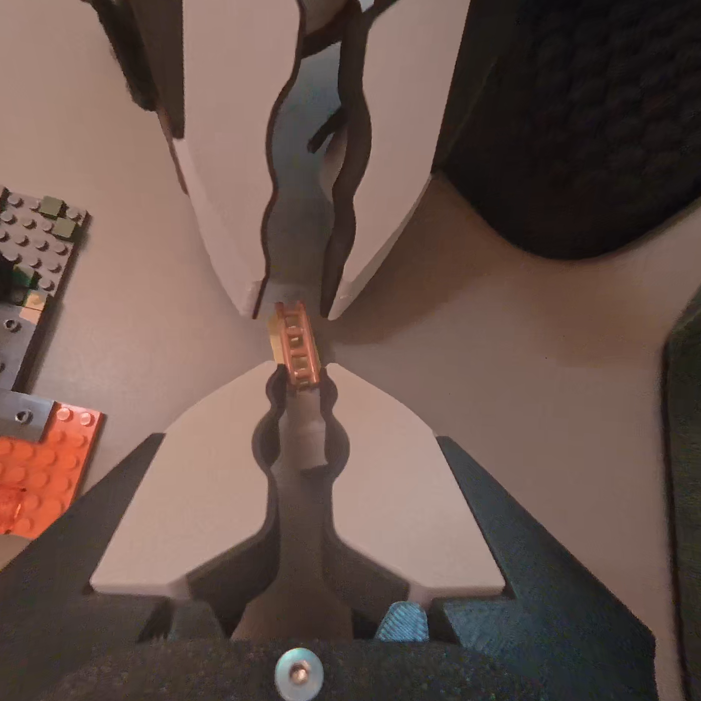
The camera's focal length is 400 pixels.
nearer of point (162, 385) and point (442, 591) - point (442, 591)
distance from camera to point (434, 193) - 20 centimetres
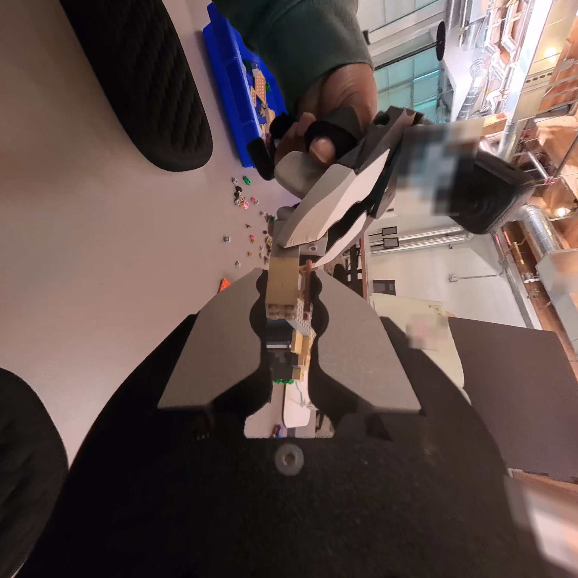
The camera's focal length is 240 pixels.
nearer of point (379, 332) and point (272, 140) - point (379, 332)
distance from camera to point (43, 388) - 16 centimetres
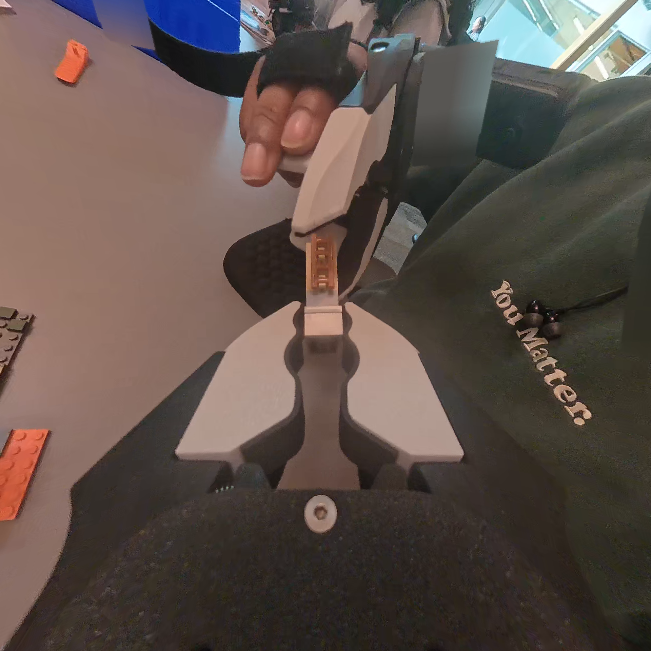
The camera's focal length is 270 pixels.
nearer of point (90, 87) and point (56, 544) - point (56, 544)
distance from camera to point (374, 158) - 13 centimetres
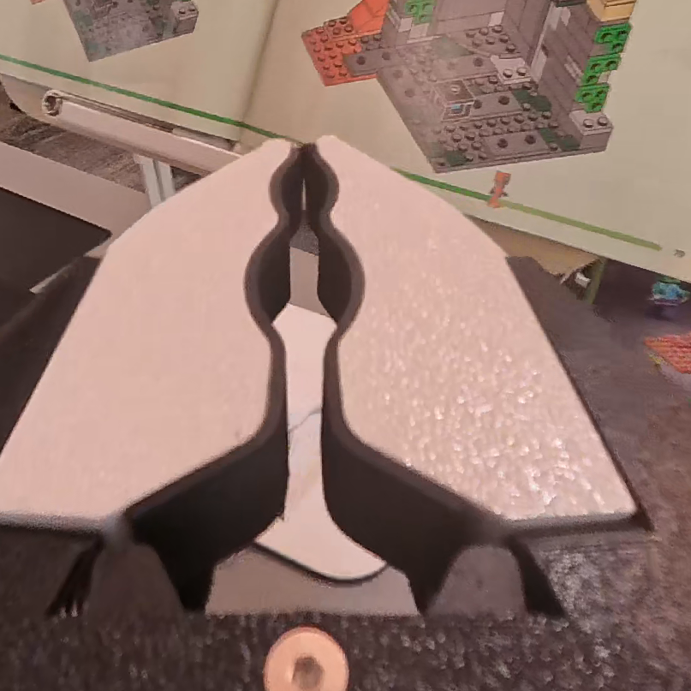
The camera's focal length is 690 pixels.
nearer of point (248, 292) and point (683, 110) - point (248, 292)
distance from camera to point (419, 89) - 24 centimetres
